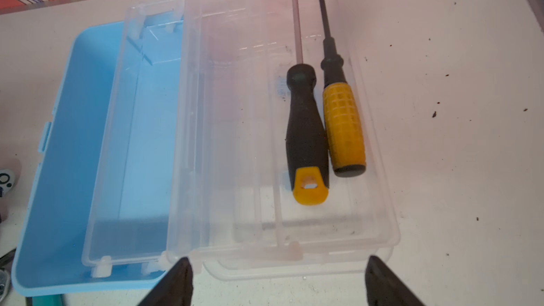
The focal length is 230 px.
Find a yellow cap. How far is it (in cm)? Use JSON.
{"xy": [310, 195], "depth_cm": 13.2}
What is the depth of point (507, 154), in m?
0.240
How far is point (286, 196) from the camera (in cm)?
25.9
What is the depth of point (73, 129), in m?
0.267
